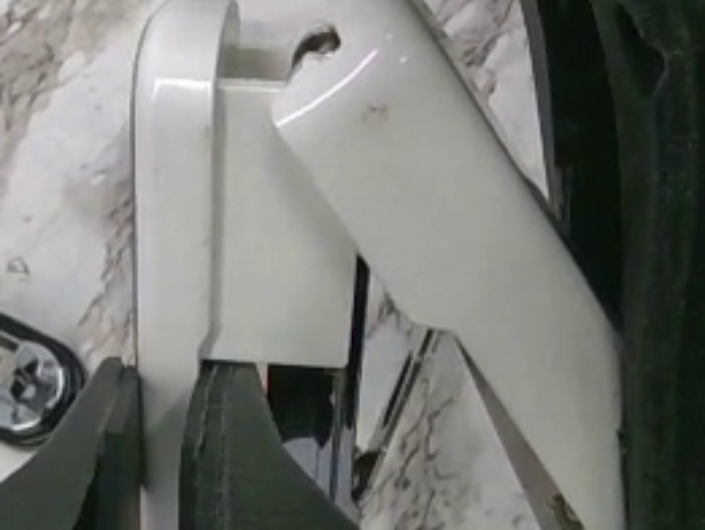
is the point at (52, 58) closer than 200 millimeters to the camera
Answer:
No
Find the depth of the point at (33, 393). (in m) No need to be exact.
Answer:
0.33 meters
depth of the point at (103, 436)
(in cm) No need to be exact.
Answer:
11 centimeters
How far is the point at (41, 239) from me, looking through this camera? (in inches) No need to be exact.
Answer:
14 inches
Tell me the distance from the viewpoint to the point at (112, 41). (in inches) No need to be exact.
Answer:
15 inches
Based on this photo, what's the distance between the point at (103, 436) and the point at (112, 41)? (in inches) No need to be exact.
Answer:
12 inches
